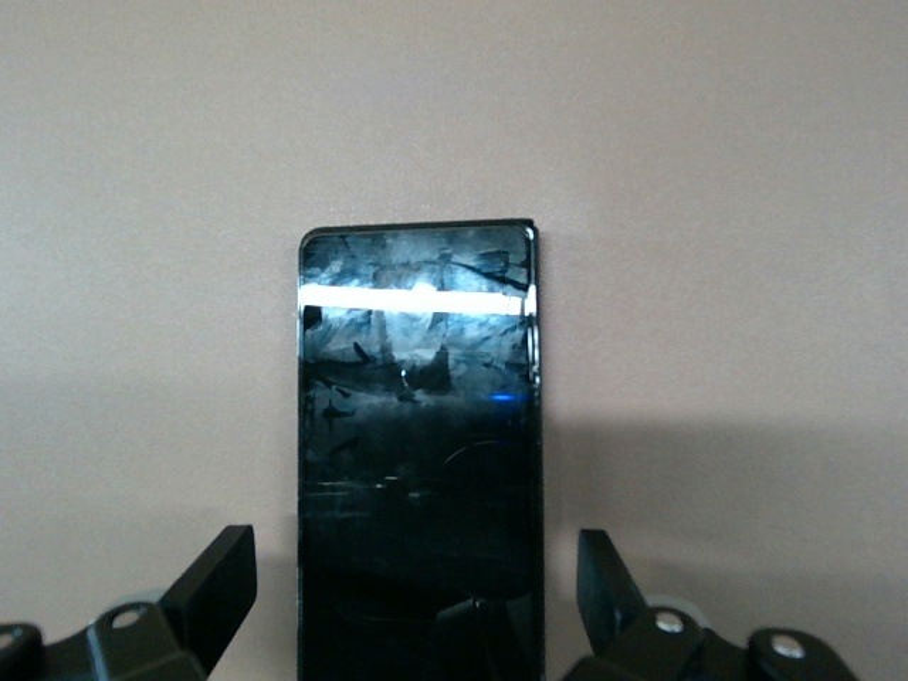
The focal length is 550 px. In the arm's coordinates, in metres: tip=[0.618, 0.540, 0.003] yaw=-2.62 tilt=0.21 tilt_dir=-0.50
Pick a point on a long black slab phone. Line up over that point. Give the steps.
Long black slab phone: pixel (420, 456)
Going straight down, the gripper lands at: (421, 542)
Offset right in the image ≈ 0.001 m
Offset up in the image ≈ 0.026 m
Image right, in the arm's axes = (cos(yaw), sin(yaw)) = (cos(-2.62), sin(-2.62)) = (-0.867, -0.498)
Image up, in the arm's axes = (-sin(yaw), cos(yaw)) = (0.498, -0.867)
Move = offset right * image right + offset up * image up = 0.001 * (-0.867, -0.498) + 0.026 * (0.498, -0.867) = (0.012, -0.023) m
Target = tip + move = (0.618, 0.540) + (0.012, -0.023) = (0.630, 0.517) m
Length of the move = sqrt(0.012^2 + (-0.023)^2) = 0.026 m
Lined up already (within 0.02 m)? 0.026 >= 0.02, so no
